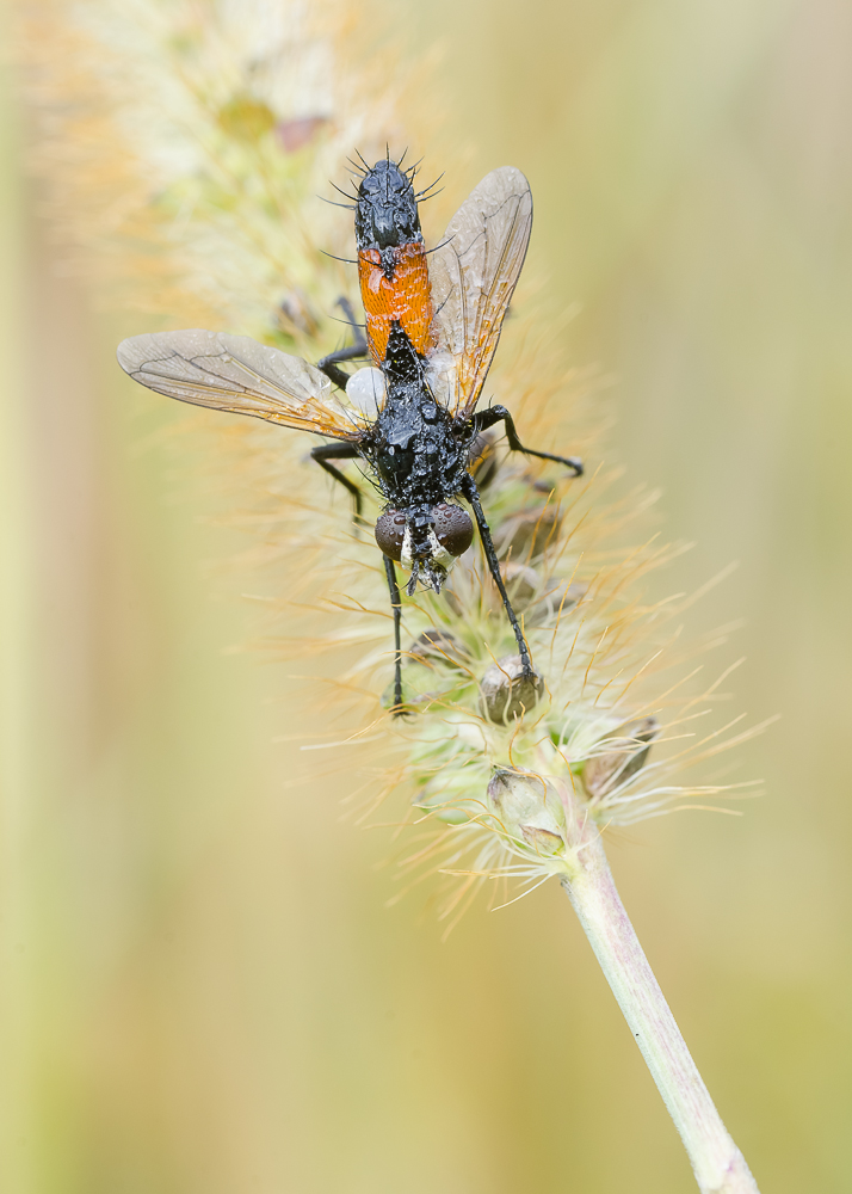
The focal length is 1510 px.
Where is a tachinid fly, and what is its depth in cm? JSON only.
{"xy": [400, 381], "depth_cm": 3.7}
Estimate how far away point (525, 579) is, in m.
0.037
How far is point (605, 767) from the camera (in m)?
0.035
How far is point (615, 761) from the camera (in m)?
0.035
